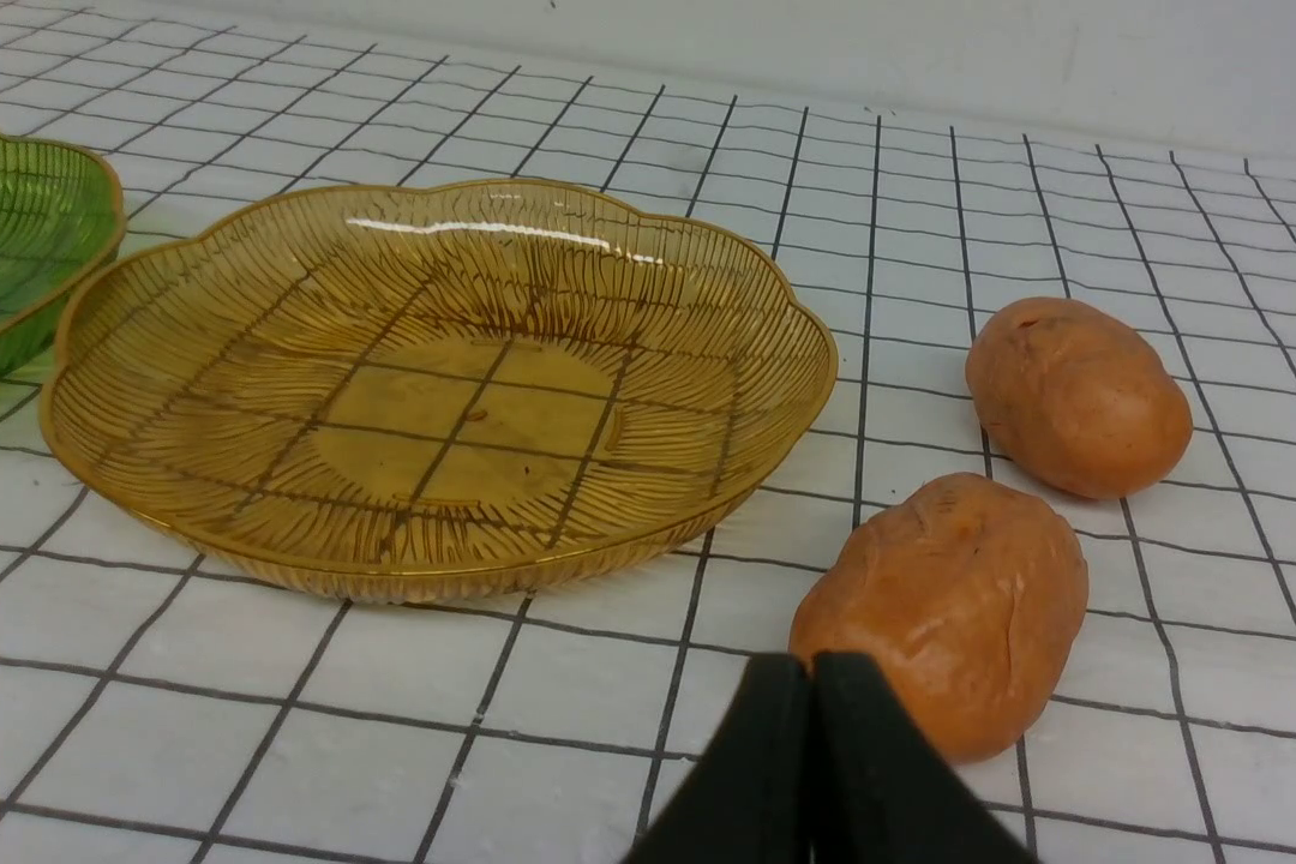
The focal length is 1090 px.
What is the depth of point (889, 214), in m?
0.59
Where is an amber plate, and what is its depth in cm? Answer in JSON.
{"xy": [130, 299], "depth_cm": 37.8}
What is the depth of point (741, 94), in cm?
72.3
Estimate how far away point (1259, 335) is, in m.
0.52
